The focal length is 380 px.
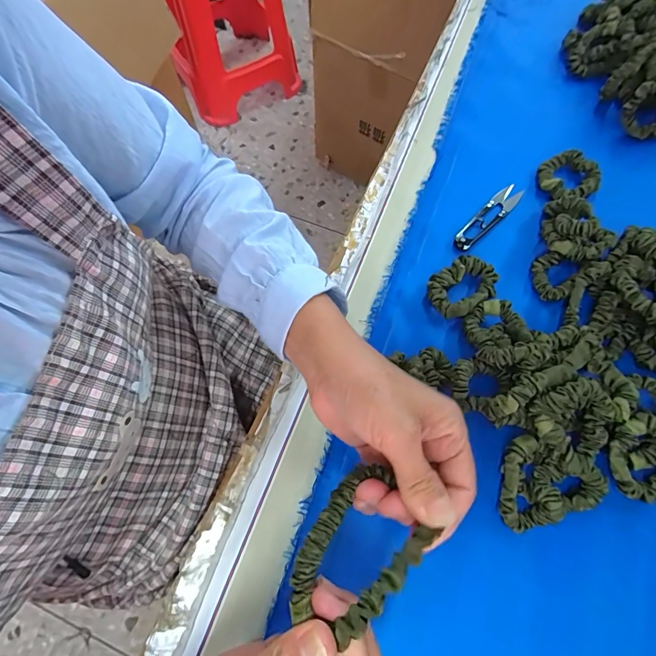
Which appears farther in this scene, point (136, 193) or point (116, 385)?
point (136, 193)

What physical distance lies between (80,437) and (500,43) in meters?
0.611

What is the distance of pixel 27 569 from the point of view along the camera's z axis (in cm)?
22.9

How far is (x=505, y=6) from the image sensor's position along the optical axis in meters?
0.509

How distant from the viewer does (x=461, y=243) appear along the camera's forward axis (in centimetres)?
37.4

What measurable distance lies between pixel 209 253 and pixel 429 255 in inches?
8.16

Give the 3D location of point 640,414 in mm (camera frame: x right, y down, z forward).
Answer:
(241, 67, 294)

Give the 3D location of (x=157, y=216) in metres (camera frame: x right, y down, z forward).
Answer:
(-0.138, -0.090, 0.309)

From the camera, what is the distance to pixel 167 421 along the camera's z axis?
34.7 centimetres

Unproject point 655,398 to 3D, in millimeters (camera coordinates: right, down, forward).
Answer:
(267, 58, 311)

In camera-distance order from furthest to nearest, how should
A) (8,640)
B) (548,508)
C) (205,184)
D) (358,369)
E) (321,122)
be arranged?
1. (321,122)
2. (8,640)
3. (205,184)
4. (548,508)
5. (358,369)

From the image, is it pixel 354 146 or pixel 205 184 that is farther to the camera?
pixel 354 146

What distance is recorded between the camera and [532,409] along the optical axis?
0.931 feet

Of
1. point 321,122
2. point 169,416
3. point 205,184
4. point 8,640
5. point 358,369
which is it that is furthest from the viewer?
point 321,122

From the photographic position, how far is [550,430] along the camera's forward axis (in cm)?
27.7

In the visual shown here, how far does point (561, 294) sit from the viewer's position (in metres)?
0.351

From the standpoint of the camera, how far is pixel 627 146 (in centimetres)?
43.3

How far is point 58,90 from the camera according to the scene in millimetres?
199

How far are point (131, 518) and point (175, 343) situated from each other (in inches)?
6.17

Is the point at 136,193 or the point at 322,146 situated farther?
the point at 322,146

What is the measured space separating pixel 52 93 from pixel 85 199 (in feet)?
0.175

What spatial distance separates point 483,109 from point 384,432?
41.8 cm

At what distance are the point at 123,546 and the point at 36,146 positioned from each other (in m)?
0.324
